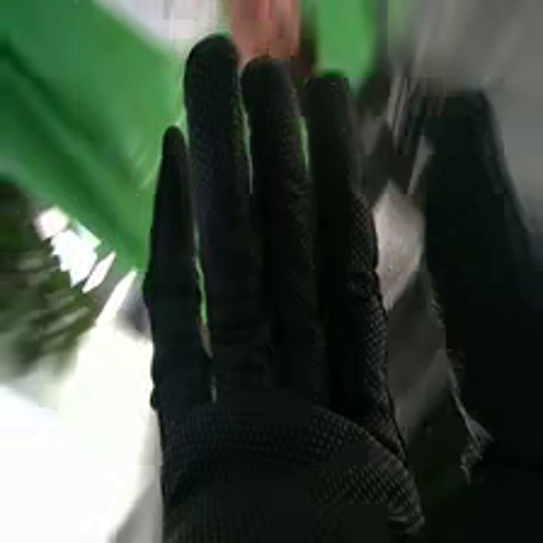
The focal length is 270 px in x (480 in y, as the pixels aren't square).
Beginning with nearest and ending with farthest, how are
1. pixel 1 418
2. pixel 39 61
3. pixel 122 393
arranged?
pixel 39 61
pixel 1 418
pixel 122 393

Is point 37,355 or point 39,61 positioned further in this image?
point 37,355

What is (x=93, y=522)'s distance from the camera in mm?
2412

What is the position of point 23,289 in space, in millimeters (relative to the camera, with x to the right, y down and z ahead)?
(-2073, 92, 2236)

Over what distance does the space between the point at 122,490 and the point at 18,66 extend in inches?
92.31

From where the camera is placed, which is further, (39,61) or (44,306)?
(44,306)

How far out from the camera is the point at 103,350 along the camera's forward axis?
2.745 metres

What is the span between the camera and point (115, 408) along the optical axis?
8.872ft

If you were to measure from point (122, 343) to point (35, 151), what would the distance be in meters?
2.147

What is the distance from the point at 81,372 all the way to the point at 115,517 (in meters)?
0.826

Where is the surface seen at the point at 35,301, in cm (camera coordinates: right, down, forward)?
(-202.4, 15.2, 229.2)

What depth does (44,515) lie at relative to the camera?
7.152ft

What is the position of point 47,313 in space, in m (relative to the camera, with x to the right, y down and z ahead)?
(-1.980, 0.216, 2.361)

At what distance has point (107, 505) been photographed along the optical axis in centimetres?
249.7

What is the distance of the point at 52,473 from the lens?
221.8 centimetres

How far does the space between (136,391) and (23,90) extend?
2.311 meters

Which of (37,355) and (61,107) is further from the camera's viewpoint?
(37,355)

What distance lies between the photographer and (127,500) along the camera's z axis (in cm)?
262.0

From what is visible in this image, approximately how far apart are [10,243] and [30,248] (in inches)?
4.76

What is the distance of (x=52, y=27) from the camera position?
90.0 centimetres

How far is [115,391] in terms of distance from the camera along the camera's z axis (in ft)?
9.022

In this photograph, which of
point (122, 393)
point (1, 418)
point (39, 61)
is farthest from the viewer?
point (122, 393)

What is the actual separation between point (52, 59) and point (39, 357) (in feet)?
6.417
